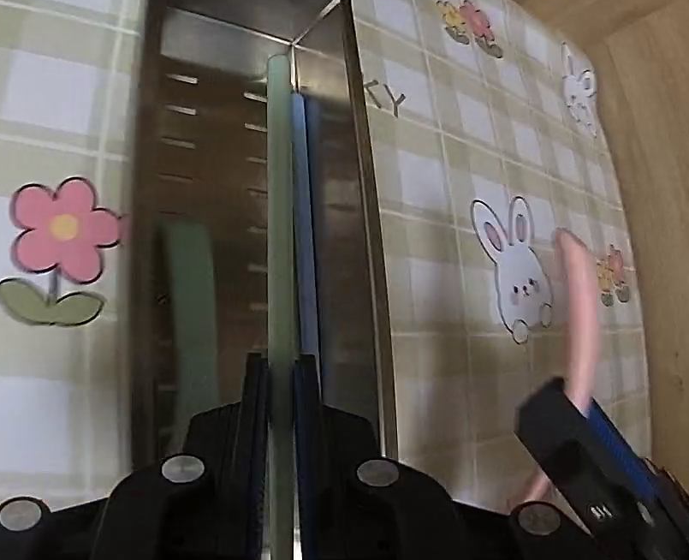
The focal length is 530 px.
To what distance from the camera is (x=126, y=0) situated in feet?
0.638

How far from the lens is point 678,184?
0.448 meters

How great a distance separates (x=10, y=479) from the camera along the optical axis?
0.136 meters

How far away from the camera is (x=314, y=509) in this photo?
0.080 meters

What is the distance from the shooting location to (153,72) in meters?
0.154

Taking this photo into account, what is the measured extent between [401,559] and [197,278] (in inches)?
5.17

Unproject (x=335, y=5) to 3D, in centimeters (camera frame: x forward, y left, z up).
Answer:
(22.1, 0.2, 12.6)

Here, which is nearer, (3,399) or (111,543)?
(111,543)

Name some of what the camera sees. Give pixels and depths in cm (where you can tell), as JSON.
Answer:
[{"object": "long metal tray", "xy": [368, 212], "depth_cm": 19.9}, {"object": "thin green chopstick", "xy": [280, 212]}, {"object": "green spoon", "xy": [188, 289], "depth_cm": 17.3}]

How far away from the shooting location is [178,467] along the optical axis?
3.16 inches

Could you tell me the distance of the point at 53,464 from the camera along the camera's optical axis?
5.76 inches

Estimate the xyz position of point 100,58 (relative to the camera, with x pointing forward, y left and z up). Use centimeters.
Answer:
(18.3, 9.7, 8.9)

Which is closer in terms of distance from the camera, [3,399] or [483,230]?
[3,399]

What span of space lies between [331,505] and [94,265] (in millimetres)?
129

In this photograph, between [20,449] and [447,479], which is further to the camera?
[447,479]

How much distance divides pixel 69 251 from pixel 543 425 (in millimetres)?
162

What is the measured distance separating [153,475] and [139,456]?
62 millimetres

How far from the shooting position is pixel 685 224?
1.451ft
